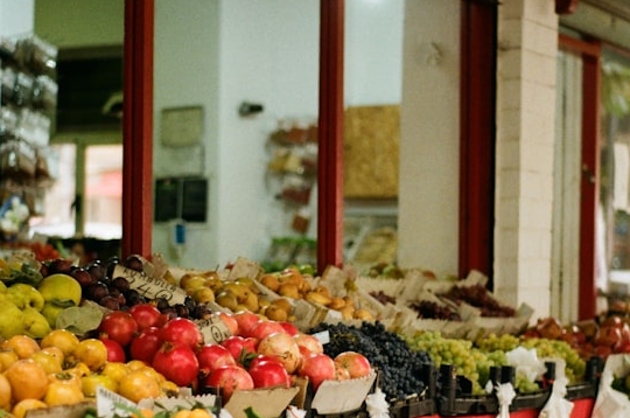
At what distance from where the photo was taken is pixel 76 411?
3452 mm

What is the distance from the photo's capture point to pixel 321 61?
7410 millimetres

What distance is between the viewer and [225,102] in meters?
11.3

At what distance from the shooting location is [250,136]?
452 inches

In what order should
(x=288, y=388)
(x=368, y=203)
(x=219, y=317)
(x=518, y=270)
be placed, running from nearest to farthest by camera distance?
(x=288, y=388) → (x=219, y=317) → (x=518, y=270) → (x=368, y=203)

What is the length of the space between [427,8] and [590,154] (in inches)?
89.2

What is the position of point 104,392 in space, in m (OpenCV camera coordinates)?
(-0.57, 0.50, 3.46)

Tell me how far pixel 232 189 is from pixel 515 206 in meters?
3.50

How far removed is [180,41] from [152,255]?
212 inches

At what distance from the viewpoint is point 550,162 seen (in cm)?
880

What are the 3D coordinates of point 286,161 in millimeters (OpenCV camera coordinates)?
(-256, -422, 11478)

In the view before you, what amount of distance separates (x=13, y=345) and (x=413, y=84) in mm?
5308

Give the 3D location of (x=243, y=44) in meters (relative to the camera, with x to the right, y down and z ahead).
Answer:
(-0.63, -1.44, 11.33)

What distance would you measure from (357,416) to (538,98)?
4498mm

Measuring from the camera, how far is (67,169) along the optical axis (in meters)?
11.6

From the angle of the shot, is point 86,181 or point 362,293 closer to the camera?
point 362,293

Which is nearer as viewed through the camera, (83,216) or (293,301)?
(293,301)

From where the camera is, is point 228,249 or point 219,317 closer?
point 219,317

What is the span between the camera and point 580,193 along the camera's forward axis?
1023cm

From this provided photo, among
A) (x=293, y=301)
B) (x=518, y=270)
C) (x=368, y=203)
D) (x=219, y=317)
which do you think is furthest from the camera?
(x=368, y=203)

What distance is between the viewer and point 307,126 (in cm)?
1138

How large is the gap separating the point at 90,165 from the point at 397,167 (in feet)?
10.1

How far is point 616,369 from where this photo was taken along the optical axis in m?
6.43
